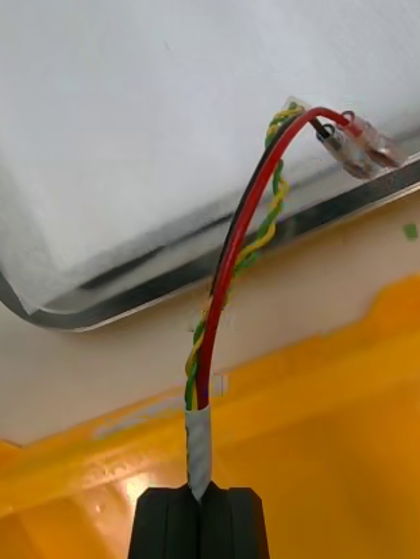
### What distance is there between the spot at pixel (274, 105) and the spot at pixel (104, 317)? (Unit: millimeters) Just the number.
114

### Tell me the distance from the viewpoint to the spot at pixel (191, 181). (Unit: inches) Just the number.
9.0

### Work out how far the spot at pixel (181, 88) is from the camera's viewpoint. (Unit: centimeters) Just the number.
21.8

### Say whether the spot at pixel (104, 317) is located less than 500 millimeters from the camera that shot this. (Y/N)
Y

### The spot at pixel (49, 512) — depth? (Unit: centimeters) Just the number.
30.9

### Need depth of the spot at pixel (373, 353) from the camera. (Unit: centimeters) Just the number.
17.8

